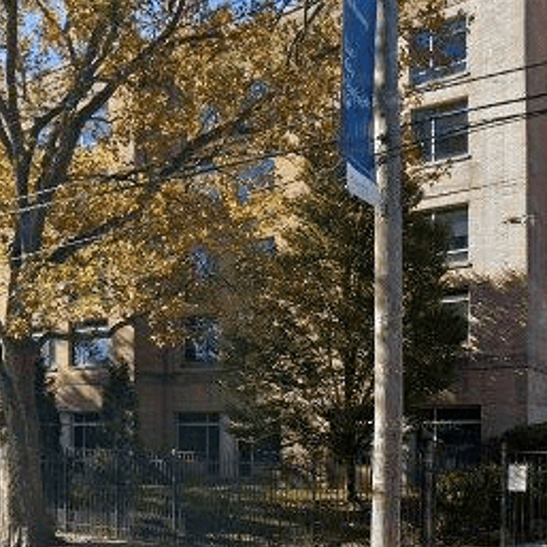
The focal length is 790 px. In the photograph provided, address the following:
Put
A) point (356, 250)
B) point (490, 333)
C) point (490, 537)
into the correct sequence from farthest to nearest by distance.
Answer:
1. point (490, 333)
2. point (356, 250)
3. point (490, 537)

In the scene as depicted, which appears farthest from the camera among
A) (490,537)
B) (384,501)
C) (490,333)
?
(490,333)

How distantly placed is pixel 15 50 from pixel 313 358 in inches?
318

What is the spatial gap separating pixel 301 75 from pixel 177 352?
756 inches

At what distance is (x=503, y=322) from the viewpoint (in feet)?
83.0

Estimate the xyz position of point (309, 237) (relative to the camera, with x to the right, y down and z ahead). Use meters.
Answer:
(0.78, -0.68, 17.39)

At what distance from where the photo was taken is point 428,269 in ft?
58.8

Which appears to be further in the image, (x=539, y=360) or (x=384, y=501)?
(x=539, y=360)

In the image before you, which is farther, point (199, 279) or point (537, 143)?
point (537, 143)

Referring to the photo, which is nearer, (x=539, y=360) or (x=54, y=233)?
(x=54, y=233)

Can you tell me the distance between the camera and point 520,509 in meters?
14.9

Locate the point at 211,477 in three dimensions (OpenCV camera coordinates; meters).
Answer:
(-1.19, 3.94, 14.69)

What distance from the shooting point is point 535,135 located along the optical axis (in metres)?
27.7

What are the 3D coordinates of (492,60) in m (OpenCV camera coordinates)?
(7.09, -6.62, 27.32)

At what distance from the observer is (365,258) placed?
670 inches

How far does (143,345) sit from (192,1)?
61.5 ft

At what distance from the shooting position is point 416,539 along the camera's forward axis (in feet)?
43.6

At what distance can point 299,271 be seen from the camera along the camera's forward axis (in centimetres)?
1736

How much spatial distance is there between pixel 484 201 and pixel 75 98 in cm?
1606

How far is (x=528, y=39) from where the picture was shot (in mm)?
27485

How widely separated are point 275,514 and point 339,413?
315cm

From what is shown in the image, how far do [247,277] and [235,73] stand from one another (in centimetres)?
525

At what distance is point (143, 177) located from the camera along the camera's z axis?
49.6 ft
